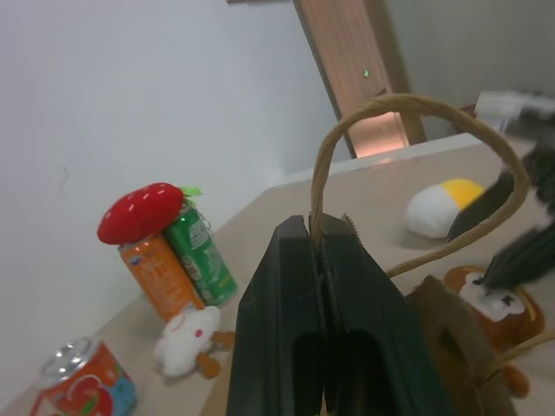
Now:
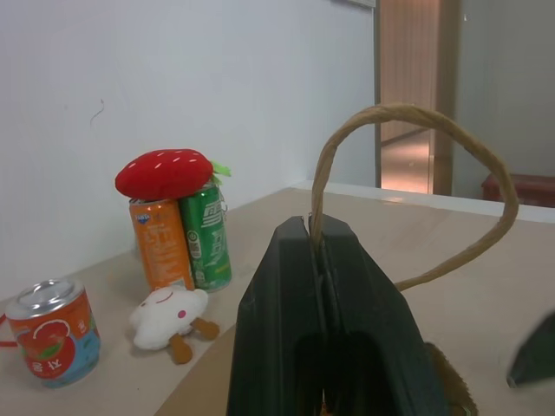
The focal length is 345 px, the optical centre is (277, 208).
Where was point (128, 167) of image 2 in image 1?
[105, 218]
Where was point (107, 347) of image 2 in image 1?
[142, 386]
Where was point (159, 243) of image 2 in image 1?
[158, 276]
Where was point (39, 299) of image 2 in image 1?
[62, 363]
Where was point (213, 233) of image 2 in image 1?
[205, 251]
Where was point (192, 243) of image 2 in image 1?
[189, 267]
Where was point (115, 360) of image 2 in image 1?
[152, 396]
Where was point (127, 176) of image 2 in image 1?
[106, 226]
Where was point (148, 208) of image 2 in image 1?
[136, 248]
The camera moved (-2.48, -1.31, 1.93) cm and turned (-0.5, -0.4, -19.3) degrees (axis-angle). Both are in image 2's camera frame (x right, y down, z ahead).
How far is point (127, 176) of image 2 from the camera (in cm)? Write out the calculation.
Match in image 1: (106, 226)
Lens distortion: small
Corrected for the turn = (106, 226) rotated by (0.5, 0.4, 19.3) degrees = (113, 166)
Parallax in x = 113 - 127 = -14 px
Pixels from centre = 113 - 277 = -164 px
Depth = (focal length * move right - pixels from centre * move ahead) / parallax = (345 * (-2.48) - (-164) * 1.93) / (-14) = (-855.6 - (-316.52)) / (-14) = -539.08 / (-14) = 38.5 cm
